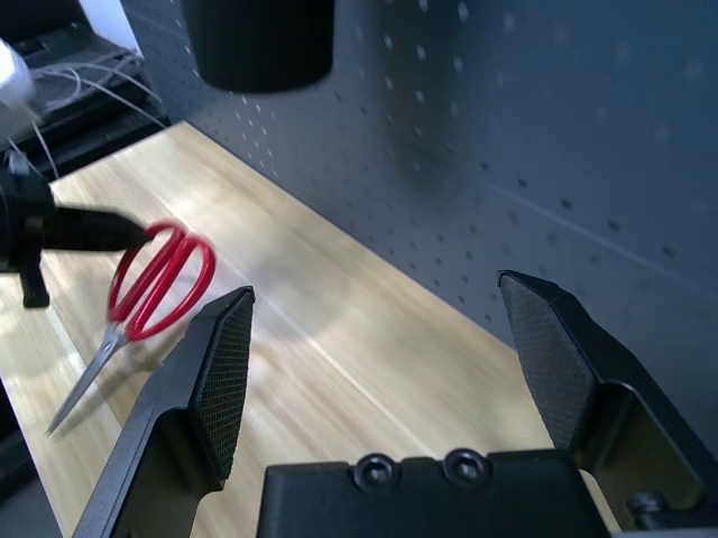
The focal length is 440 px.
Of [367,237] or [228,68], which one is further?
[367,237]

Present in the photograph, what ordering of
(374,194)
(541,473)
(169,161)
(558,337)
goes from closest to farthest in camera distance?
(541,473) < (558,337) < (374,194) < (169,161)

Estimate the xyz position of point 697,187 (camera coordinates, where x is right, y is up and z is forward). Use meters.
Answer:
(0.127, 0.030, 0.162)

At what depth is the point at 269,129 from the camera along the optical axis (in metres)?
0.382

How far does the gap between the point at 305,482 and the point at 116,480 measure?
1.21 inches

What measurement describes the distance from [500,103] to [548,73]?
0.027 m

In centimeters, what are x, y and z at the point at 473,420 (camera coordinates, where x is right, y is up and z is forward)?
(7.7, -9.7, 28.0)

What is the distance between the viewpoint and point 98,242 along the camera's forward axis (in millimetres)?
301

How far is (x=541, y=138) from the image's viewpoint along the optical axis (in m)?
0.197

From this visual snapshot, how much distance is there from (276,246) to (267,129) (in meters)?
0.102

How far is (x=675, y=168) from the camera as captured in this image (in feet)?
0.537

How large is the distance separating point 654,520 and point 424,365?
0.248 meters

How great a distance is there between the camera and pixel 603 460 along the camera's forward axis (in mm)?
85

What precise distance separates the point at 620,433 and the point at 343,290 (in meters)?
0.284

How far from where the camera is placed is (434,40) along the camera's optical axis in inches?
8.20

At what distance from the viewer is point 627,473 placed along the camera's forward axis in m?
0.078

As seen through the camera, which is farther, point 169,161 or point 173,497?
point 169,161

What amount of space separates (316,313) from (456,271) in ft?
0.370

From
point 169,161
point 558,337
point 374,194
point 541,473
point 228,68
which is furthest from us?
point 169,161

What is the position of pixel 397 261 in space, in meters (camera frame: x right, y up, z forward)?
(0.035, 0.006, 0.350)

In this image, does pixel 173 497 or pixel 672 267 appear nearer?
pixel 173 497

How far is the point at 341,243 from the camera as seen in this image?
38.7cm

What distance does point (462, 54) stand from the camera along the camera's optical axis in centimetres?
20.2
